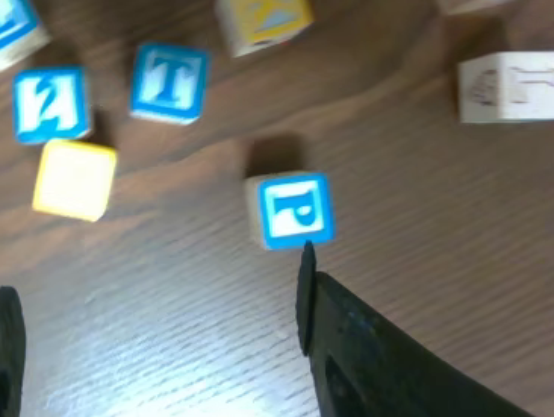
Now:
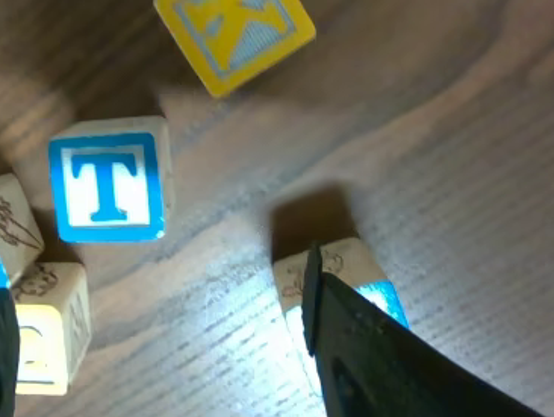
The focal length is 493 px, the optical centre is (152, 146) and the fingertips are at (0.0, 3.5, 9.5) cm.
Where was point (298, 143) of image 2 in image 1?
[278, 102]
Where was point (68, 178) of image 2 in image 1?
[148, 70]
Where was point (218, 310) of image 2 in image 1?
[201, 206]
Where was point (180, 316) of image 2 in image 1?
[174, 206]
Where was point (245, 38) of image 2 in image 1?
[273, 15]
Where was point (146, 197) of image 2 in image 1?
[193, 92]
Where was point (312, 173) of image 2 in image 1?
[282, 123]
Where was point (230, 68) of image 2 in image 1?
[262, 29]
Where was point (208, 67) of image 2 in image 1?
[249, 26]
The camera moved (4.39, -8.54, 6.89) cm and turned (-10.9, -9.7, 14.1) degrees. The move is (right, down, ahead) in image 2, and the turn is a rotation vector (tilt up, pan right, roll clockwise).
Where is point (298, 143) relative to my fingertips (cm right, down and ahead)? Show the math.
In image 1: (278, 102)
Lens distortion: small
Corrected for the turn = (278, 102) rotated by (10.9, 9.7, -14.1) degrees = (350, -44)
Shift in y = -44 - 143 = -187 px
Pixels from centre = -44 - 146 = -190 px
Depth = (focal length * move down - pixels from centre * move ahead) / shift = (493 * (-8.54) - (-190) * 6.89) / (-187) = (-4210.22 - (-1309.1)) / (-187) = -2901.12 / (-187) = 15.5 cm
Right of the camera = (x - centre x) * depth / focal length = (298 - 152) * 15.5 / 493 = 4.6 cm
Down from the camera = (y - centre y) * depth / focal length = (143 - 146) * 15.5 / 493 = -0.1 cm
Offset = (right, down, depth) - fingertips = (4.6, -0.1, 15.5) - (0.0, 3.5, 9.5) = (4.6, -3.6, 6.0) cm
If I closed now, would that point be between the fingertips? no
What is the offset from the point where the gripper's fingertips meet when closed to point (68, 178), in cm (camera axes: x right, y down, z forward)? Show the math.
In image 1: (148, 70)
Lens distortion: small
Corrected for the turn = (148, 70) rotated by (10.9, 9.7, -14.1) degrees = (202, -38)
Shift in y = -38 - 178 = -216 px
Pixels from centre = -38 - 146 = -184 px
Depth = (focal length * move down - pixels from centre * move ahead) / shift = (493 * (-8.54) - (-184) * 6.89) / (-216) = (-4210.22 - (-1267.76)) / (-216) = -2942.46 / (-216) = 13.6 cm
Right of the camera = (x - centre x) * depth / focal length = (68 - 152) * 13.6 / 493 = -2.3 cm
Down from the camera = (y - centre y) * depth / focal length = (178 - 146) * 13.6 / 493 = 0.9 cm
Offset = (right, down, depth) - fingertips = (-2.3, 0.9, 13.6) - (0.0, 3.5, 9.5) = (-2.3, -2.6, 4.1) cm
If I closed now, would that point be between the fingertips? no
